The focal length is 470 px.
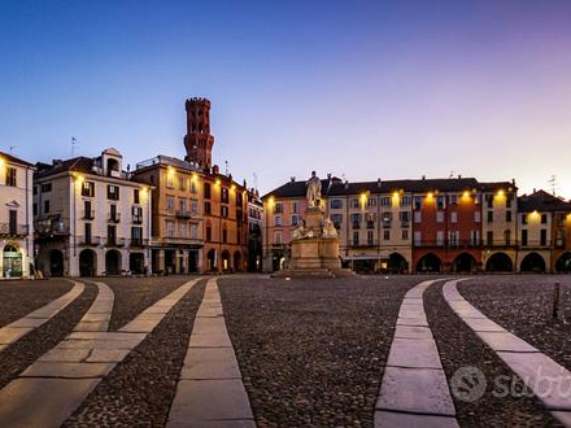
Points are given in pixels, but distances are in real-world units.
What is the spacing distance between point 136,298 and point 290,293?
4.88 m

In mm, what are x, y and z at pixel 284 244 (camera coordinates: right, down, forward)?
(-197, 4493, 69730)

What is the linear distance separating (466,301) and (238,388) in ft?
33.0

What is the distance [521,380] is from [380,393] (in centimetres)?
165

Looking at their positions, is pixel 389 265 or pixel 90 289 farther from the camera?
pixel 389 265

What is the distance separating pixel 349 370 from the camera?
17.7 feet

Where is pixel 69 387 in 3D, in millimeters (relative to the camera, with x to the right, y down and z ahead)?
(-2180, 1751, 4584)

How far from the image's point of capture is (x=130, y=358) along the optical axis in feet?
19.3

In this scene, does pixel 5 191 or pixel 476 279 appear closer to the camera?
pixel 476 279

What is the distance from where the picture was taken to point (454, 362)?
229 inches

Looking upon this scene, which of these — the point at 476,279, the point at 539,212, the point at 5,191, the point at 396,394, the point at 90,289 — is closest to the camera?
the point at 396,394

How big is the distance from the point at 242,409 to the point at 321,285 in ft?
52.4

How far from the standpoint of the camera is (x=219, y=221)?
67.6 m

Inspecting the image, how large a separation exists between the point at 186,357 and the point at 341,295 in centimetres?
968

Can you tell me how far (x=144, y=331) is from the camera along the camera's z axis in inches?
310

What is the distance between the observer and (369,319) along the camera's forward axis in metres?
9.25

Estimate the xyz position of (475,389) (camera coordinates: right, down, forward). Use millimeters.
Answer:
(1833, 1710, 4784)

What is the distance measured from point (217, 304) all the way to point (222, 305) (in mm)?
339

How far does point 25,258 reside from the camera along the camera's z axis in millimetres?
41959

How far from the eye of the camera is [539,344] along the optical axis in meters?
7.02

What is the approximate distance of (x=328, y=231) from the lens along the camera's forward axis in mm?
30281

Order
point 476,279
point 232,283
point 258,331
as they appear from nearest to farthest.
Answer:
point 258,331 → point 232,283 → point 476,279

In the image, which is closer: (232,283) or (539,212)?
(232,283)
